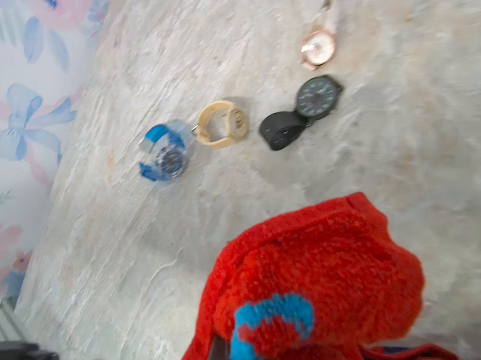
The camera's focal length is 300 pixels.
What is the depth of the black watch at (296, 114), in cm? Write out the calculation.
Real size ≈ 8.4 cm
Edges: (266, 141), (336, 81)
Size in pixels = √((336 - 266)² + (141 - 81)²) = 92 px
Depth = focal length × real size / size in pixels = 300 × 8.4 / 92 = 27.4 cm
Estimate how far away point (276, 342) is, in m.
0.073
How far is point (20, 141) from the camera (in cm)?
63.1
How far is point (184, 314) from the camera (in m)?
0.333
